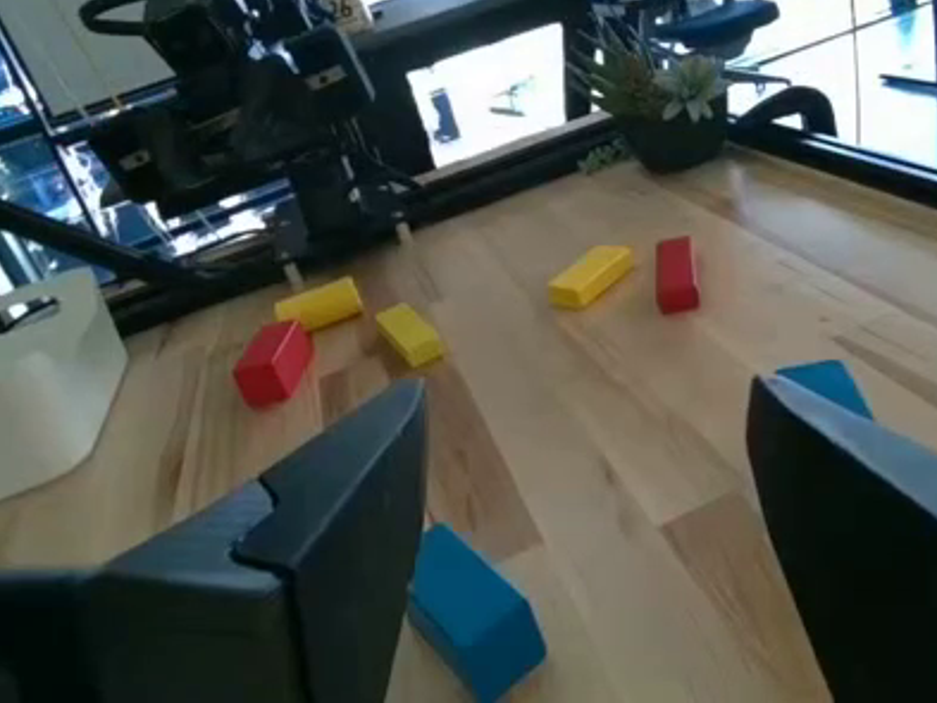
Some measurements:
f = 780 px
### Sliding the blue block at (470, 611) straight sideways in the image until it meets the red block at (280, 353), which direction would it travel: right or left?
left

### If a robot sorting these two by position mixed up its rule and ordered them left-to-right instead of right-to-left, which comes first, the red block at (280, 353) or the blue block at (470, 611)?
the red block

### After mirroring the image left-to-right, which would appear higher, the blue block at (470, 611) or the red block at (280, 353)?
the red block

### Suppose a depth sensor's output is colored so far things are bright and near things are dark. Which of the blue block at (470, 611) or the yellow block at (575, 287) shows up darker?
the blue block

